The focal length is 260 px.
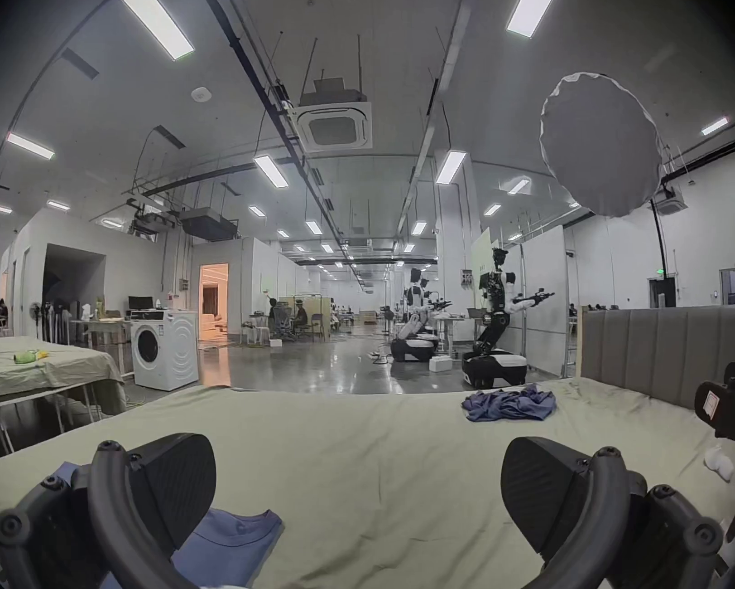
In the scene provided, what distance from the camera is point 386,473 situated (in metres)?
0.45

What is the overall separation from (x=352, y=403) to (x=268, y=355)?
14.668 feet

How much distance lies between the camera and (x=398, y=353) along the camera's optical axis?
13.674 ft

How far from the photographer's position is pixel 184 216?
5.49 m

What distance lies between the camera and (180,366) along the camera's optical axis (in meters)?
2.21

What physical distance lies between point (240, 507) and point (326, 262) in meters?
7.71

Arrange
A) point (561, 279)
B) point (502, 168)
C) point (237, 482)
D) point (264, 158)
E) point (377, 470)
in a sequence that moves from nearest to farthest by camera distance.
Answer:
point (237, 482) → point (377, 470) → point (561, 279) → point (264, 158) → point (502, 168)

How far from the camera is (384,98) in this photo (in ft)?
13.63

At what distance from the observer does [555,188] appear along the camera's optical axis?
253.34 inches

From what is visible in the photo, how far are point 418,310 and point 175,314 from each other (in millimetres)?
3474

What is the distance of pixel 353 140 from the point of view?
11.018ft

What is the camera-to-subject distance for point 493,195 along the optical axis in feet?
23.20

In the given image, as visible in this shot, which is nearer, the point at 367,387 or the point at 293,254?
the point at 367,387

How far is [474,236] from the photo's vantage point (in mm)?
6288

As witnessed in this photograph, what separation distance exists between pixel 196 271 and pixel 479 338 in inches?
303.36

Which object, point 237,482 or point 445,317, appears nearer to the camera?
point 237,482

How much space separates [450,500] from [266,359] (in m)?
4.66

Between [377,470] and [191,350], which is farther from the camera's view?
[191,350]

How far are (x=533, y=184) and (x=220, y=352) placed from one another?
9.80 metres

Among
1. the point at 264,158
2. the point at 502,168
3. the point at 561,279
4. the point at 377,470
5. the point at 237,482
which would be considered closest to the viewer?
the point at 237,482

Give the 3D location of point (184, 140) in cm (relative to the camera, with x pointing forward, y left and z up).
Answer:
(445.2, 430.3, 379.9)

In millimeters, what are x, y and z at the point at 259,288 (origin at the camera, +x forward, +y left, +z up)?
(6913, 3073, 200)

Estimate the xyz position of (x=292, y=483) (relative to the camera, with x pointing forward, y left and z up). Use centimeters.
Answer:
(39.7, 14.5, -36.7)
